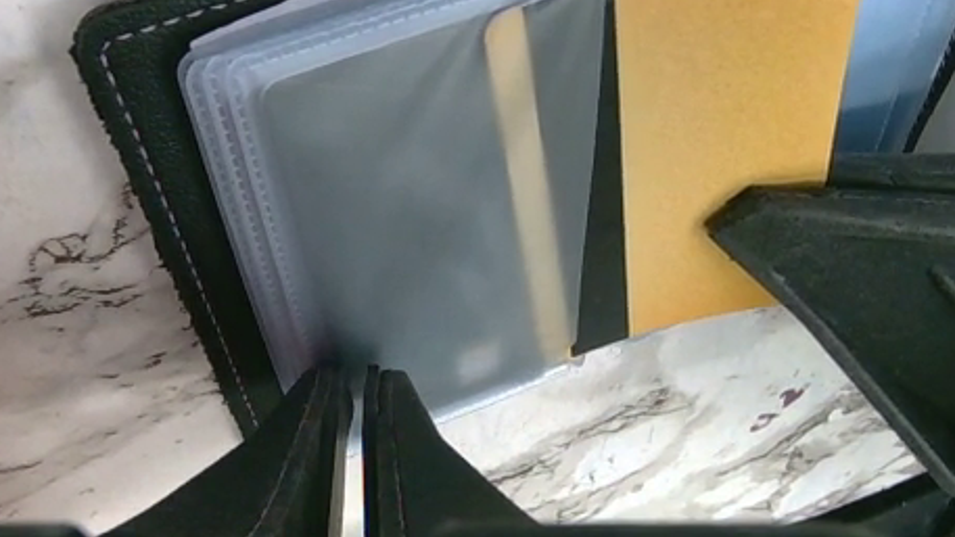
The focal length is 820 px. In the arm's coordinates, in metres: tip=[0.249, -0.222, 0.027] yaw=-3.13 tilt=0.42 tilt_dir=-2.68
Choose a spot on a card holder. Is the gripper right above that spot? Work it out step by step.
Card holder: pixel (132, 42)
Spot straight below the gripper: (354, 383)
Offset right in the image ≈ -0.025 m
Offset up in the image ≈ 0.066 m
Image right, in the arm's axes = (cos(yaw), sin(yaw)) = (cos(-3.13), sin(-3.13)) = (-1.000, -0.012)
Image up, in the arm's axes = (-sin(yaw), cos(yaw)) = (0.012, -1.000)
Move = offset right × image right + offset up × image up = -0.025 × (-1.000, -0.012) + 0.066 × (0.012, -1.000) = (0.026, -0.066) m
New position = tip + move = (0.249, -0.222) + (0.026, -0.066) = (0.275, -0.288) m
Length of the move = √(0.026² + (-0.066)²) = 0.071 m
Lined up (within 0.02 m)? 0.071 ≥ 0.02, so no
